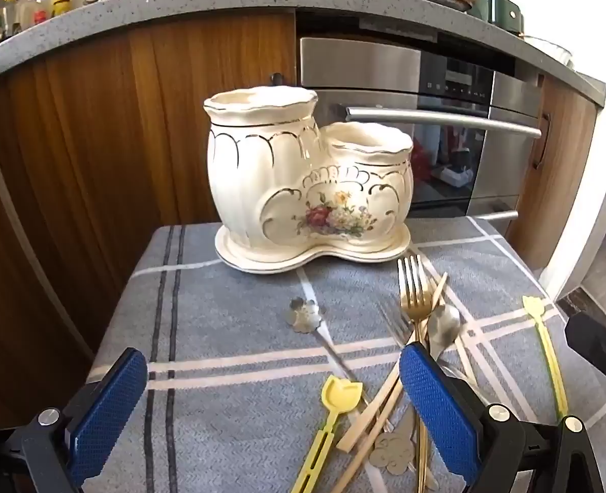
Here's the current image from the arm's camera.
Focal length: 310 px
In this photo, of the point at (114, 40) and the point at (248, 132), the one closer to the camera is the point at (248, 132).
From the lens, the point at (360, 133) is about 28 centimeters away.
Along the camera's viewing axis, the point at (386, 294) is 27 centimeters out.
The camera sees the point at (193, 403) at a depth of 17 centimeters.
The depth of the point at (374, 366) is 21 centimeters.
